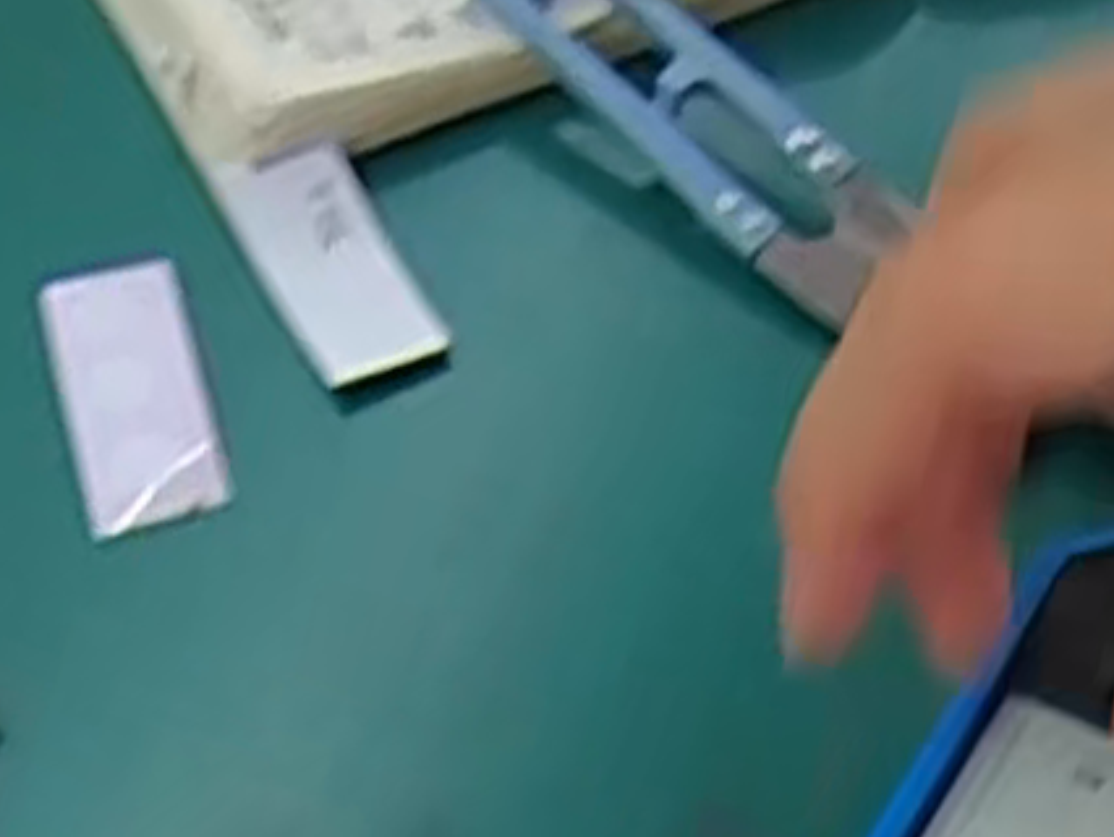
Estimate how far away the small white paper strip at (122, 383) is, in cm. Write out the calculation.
Edge pixels: (99, 269), (164, 527)
Actual span ≈ 3.8 cm
Apparent span = √((164 - 99)² + (527 - 269)²) = 266 px
Focal length ≈ 2030 px
Distance from the camera = focal length × actual span / apparent span = 2030 × 3.8 / 266 = 29.0 cm
